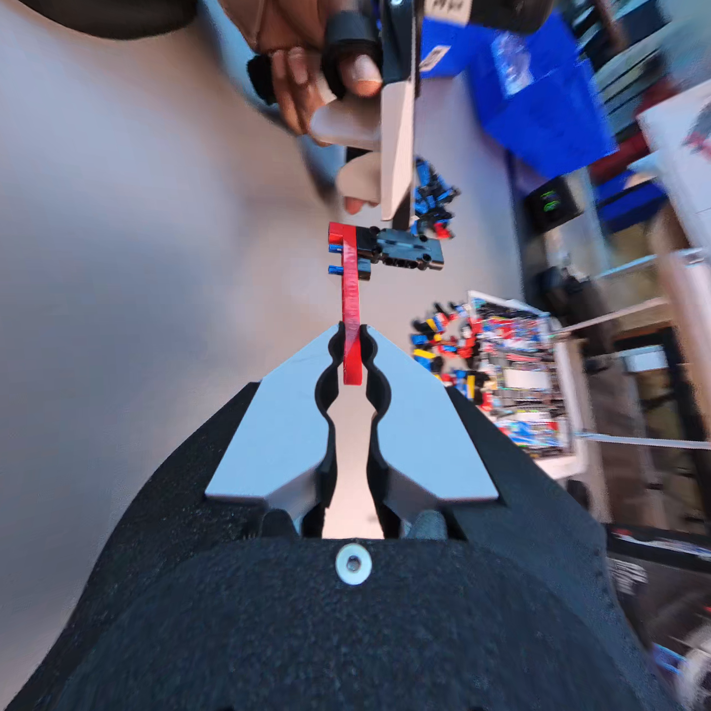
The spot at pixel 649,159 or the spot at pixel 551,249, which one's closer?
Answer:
the spot at pixel 649,159
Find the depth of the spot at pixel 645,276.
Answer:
3.797 meters
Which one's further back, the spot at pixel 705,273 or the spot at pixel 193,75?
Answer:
the spot at pixel 705,273
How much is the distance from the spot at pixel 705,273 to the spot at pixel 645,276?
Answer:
4.994 meters
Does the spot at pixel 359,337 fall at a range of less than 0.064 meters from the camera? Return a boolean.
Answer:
false
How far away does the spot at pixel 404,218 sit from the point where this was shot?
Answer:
0.217 meters
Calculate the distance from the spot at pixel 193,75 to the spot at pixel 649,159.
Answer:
0.433 meters
